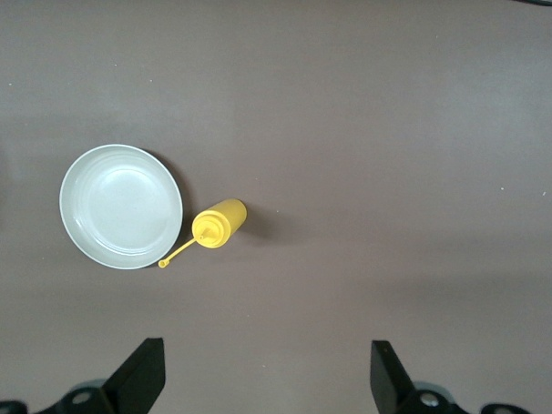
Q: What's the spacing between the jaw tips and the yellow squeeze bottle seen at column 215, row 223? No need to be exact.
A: 11in
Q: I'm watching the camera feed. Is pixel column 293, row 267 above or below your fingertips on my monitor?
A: above
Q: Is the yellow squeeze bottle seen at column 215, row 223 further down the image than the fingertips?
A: no
